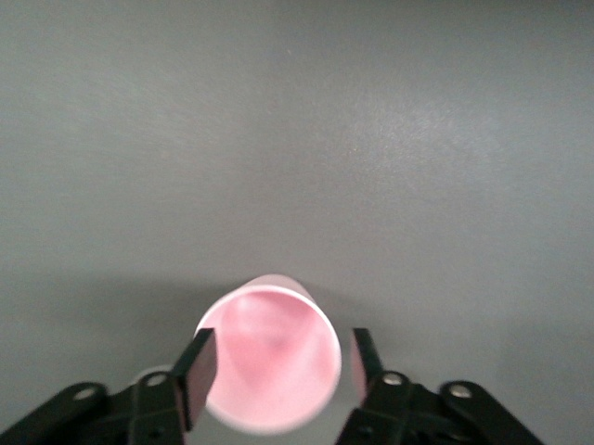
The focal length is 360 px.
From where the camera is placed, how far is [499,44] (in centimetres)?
26.1

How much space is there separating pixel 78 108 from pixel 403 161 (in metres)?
0.24

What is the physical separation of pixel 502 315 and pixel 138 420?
0.854ft

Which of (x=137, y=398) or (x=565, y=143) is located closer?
(x=137, y=398)

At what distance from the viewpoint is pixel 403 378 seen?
0.11 m

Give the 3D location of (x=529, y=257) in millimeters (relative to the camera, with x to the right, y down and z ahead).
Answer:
(170, 25, 264)

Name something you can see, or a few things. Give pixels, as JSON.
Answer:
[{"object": "cup", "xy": [278, 371]}]

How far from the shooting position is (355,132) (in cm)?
26.3

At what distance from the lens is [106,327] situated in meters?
0.27

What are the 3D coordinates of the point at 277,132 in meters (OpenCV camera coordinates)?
(-0.016, -0.067, 0.264)

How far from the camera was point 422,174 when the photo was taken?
263 millimetres

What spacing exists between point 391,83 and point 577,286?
0.668ft

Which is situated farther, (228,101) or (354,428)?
(228,101)

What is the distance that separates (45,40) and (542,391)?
45.3 cm

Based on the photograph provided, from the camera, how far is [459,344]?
26.5 centimetres

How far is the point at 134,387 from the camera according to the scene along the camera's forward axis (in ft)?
0.37

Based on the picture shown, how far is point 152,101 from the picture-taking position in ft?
0.87
